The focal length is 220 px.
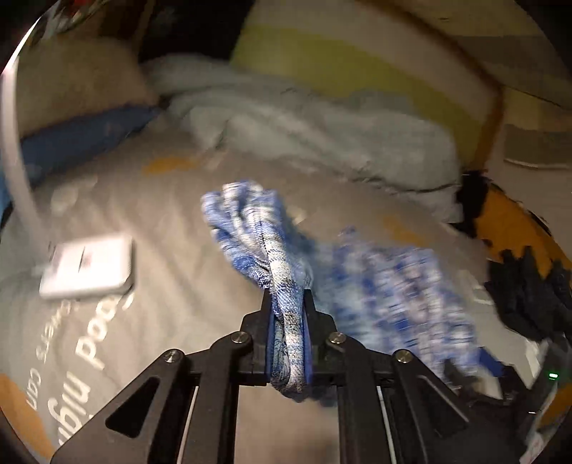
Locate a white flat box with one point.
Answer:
(86,266)

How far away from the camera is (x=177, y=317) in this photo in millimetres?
188

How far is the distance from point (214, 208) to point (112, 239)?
0.180 meters

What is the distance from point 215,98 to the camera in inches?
21.09

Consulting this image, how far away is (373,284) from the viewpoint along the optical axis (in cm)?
24.7

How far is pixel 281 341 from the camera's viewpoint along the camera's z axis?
9.8cm

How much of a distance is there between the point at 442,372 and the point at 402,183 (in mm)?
618

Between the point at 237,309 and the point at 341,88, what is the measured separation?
1007mm

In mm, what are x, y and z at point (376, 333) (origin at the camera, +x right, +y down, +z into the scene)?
(92, 96, 196)

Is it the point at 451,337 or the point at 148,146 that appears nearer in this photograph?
the point at 451,337

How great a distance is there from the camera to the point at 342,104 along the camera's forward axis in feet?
2.210

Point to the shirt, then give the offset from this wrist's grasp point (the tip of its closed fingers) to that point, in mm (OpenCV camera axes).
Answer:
[393, 286], offset (135, 24, 115)

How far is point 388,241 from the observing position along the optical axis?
43.3 centimetres

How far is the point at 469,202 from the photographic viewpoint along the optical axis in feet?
2.437

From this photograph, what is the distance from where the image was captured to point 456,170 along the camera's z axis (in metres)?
0.615

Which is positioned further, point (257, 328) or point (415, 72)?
point (415, 72)

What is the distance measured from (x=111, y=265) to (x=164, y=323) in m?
0.091

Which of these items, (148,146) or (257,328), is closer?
(257,328)

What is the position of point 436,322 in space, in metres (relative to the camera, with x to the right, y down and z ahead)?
(0.175, 0.098, 0.197)
